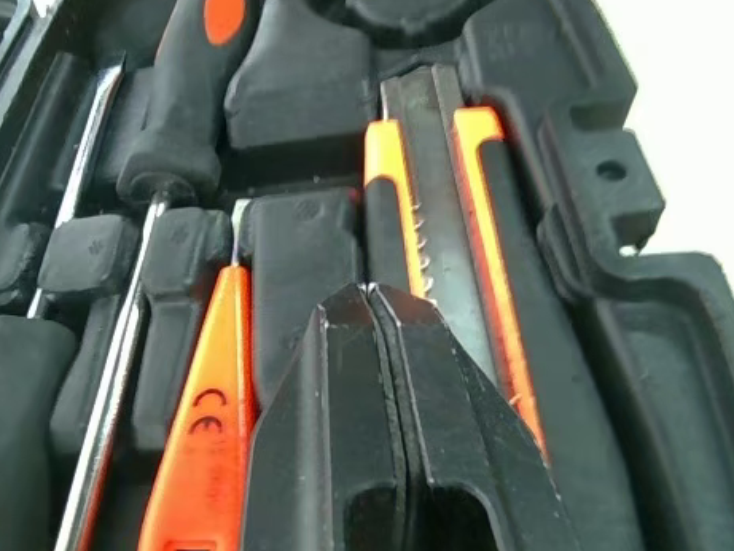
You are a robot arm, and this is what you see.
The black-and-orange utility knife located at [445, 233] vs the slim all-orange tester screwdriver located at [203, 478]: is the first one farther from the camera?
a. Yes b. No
a
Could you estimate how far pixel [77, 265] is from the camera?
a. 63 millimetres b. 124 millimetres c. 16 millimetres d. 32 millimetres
b
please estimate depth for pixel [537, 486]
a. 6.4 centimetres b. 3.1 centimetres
a
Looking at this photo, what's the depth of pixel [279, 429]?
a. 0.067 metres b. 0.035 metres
a
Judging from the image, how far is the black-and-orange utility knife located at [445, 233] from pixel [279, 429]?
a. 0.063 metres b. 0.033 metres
a
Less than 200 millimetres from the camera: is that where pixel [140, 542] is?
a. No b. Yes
b
